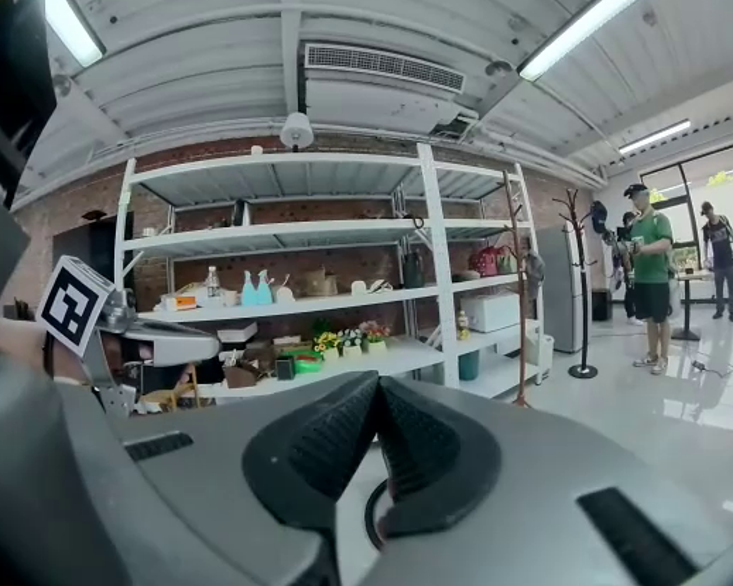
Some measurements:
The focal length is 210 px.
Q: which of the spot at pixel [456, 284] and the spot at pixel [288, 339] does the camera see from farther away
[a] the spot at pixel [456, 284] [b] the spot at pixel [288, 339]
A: b
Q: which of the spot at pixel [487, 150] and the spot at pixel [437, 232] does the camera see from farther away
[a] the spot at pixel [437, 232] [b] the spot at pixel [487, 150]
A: b
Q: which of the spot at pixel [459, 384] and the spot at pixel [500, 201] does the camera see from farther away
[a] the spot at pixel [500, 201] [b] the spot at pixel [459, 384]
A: a
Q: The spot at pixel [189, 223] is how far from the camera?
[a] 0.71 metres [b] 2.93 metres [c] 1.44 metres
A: c
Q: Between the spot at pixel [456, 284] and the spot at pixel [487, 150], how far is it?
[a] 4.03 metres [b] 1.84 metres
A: b
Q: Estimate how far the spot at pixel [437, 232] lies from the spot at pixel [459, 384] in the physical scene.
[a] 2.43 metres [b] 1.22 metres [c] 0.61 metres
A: b
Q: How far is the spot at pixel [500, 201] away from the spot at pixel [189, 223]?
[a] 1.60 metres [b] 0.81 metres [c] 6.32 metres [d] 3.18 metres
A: d
